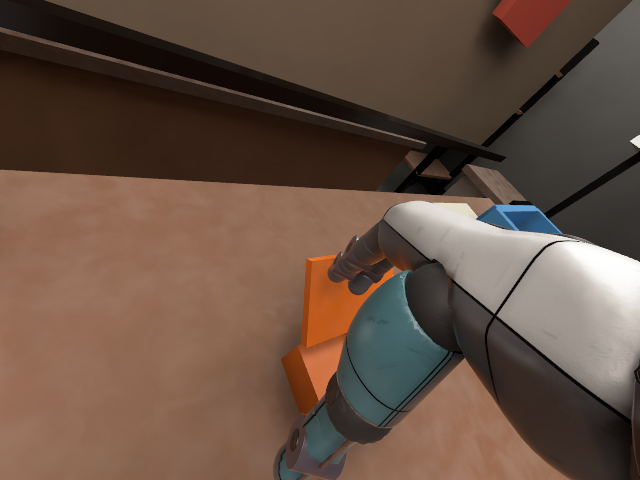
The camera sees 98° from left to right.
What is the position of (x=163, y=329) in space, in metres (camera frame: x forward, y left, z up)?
(0.297, 0.168, -0.096)

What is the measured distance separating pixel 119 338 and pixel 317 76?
59.2cm

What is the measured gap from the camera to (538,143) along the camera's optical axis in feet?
7.32

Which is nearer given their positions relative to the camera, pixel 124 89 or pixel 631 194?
pixel 124 89

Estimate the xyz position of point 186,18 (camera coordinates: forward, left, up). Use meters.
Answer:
(0.430, 0.208, 0.344)

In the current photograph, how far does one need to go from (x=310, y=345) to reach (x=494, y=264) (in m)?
0.25

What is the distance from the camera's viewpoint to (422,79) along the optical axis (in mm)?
734

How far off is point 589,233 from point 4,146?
3322mm

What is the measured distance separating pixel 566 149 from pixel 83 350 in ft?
9.51

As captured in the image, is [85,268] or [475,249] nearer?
[475,249]

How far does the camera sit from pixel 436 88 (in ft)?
2.57

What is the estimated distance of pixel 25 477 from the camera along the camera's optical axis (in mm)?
199

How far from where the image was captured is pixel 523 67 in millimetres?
866

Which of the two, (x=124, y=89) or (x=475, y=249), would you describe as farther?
(x=124, y=89)

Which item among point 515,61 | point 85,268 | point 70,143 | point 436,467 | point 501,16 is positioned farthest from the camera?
point 70,143

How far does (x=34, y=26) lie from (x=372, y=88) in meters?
0.60

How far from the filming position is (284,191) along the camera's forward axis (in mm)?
535

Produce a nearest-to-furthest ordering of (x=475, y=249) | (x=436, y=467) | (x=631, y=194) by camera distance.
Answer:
1. (x=475, y=249)
2. (x=436, y=467)
3. (x=631, y=194)

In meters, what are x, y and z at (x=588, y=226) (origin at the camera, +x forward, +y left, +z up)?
(2.036, -1.974, 0.099)

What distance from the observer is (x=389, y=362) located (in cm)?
9.4

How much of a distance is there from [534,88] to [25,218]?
4.534 ft

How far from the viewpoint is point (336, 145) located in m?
1.76

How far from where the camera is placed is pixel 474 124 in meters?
1.02
